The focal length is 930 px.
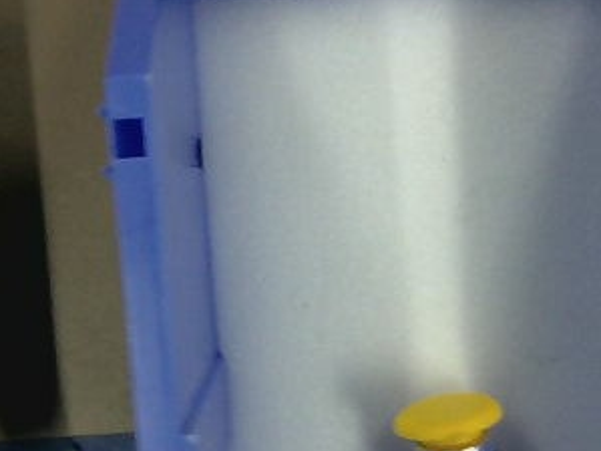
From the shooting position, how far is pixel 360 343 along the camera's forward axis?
1.222 ft

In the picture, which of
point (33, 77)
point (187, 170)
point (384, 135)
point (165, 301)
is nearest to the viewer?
point (165, 301)

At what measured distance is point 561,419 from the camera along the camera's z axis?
374mm

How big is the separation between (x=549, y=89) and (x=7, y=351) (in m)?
0.249

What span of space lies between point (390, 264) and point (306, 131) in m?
0.062

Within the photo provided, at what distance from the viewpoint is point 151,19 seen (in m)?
0.279

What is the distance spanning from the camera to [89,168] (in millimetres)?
393

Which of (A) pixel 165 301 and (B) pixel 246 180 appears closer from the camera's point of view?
(A) pixel 165 301

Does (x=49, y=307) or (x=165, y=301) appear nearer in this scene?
(x=165, y=301)

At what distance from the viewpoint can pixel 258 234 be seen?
0.370 meters

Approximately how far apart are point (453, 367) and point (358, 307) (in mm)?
45

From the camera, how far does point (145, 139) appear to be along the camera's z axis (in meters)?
0.261

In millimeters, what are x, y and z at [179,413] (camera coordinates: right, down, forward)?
(-35, 55, 273)

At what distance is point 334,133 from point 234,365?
0.100 metres

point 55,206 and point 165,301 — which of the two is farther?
point 55,206

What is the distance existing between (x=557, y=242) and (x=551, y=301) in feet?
0.076

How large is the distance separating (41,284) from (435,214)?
0.168m

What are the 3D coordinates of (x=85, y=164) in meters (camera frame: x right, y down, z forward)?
(-0.091, -0.026, 0.393)

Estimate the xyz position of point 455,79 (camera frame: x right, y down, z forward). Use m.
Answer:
(0.060, -0.057, 0.367)

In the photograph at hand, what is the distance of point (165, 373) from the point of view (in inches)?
10.44

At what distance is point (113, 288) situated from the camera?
39.6cm

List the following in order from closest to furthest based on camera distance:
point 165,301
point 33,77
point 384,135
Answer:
1. point 165,301
2. point 384,135
3. point 33,77

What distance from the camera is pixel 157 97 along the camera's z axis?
0.889ft
